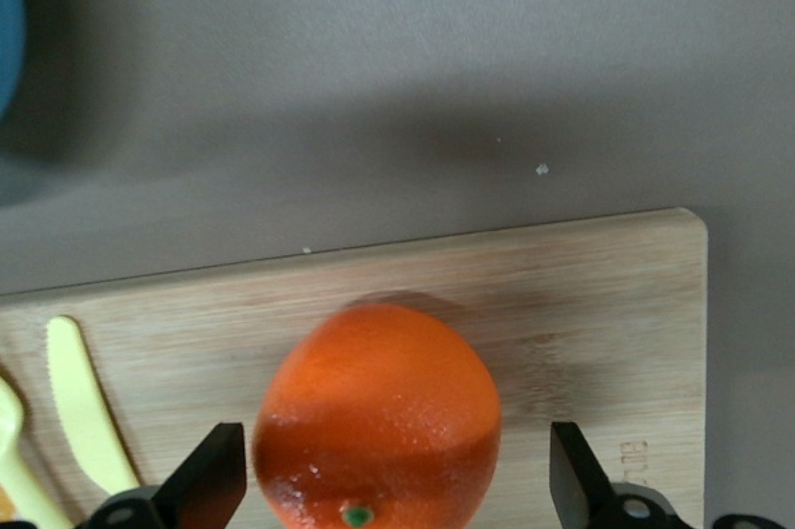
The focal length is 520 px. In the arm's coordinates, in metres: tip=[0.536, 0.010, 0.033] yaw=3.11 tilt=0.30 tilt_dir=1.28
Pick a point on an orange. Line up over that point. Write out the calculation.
Orange: pixel (378, 426)
Going straight down, the gripper lands at: (399, 433)
Error right in the image ≈ -0.001 m
Error up in the image ≈ 0.023 m
Image right, in the arm's axes = (cos(yaw), sin(yaw)) = (cos(3.11), sin(3.11)) = (-1.000, 0.032)
Image up, in the arm's axes = (-sin(yaw), cos(yaw)) = (-0.032, -1.000)
Move = error right × image right + error up × image up = -0.001 × (-1.000, 0.032) + 0.023 × (-0.032, -1.000) = (0.000, -0.023) m
Goal = tip + move = (0.536, 0.010) + (0.000, -0.023) = (0.536, -0.013) m
Distance to move = √(0.000² + (-0.023)²) = 0.023 m
Already lined up (within 0.02 m)? 0.023 ≥ 0.02, so no
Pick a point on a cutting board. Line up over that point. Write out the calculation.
Cutting board: pixel (583, 313)
Going straight down, the gripper lands at: (399, 433)
Error right in the image ≈ 0.061 m
Error up in the image ≈ 0.027 m
Image right, in the arm's axes = (cos(yaw), sin(yaw)) = (cos(3.11), sin(3.11)) = (-1.000, 0.032)
Image up, in the arm's axes = (-sin(yaw), cos(yaw)) = (-0.032, -1.000)
Move = error right × image right + error up × image up = 0.061 × (-1.000, 0.032) + 0.027 × (-0.032, -1.000) = (-0.062, -0.025) m
Goal = tip + move = (0.536, 0.010) + (-0.062, -0.025) = (0.474, -0.015) m
Distance to move = √((-0.062)² + (-0.025)²) = 0.067 m
Already lined up (within 0.02 m)? 0.067 ≥ 0.02, so no
